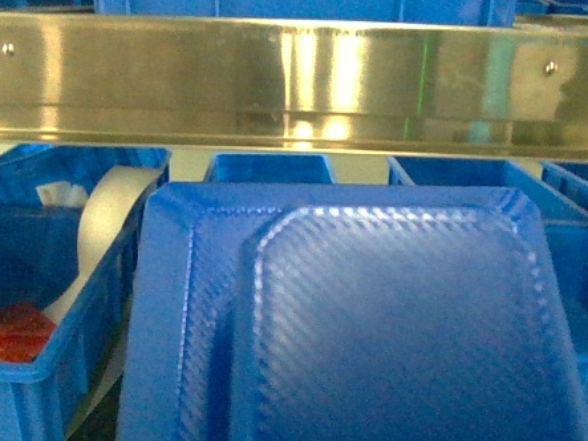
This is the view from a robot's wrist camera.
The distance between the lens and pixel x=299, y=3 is 39.6 cm.
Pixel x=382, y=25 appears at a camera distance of 38.8 cm.
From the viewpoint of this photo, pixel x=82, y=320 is 75.3 cm away.
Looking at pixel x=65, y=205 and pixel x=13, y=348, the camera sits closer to pixel x=13, y=348.
